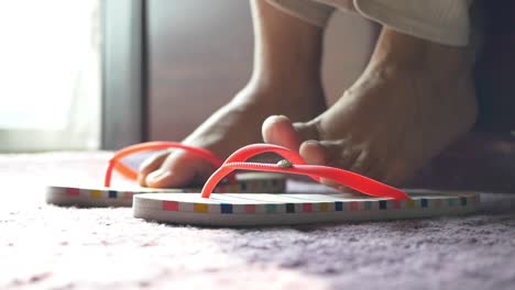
Input: length the flip-flop sandal at x=298, y=203 please
I need it in inches. Number only.
Output: 9.8
Input: Find the distance between the flip-flop sandal at x=298, y=203 and the camera. I need it in inches. Number only.
Output: 28.8
Input: Compute the norm of the vector from the red sandal strap at x=298, y=170 to the flip-flop sandal at x=298, y=203. I need it in inches. Number only.
Output: 1.1
Input: What's the range from the camera to the red sandal strap at x=298, y=170 in inches? Number only.
Output: 29.3
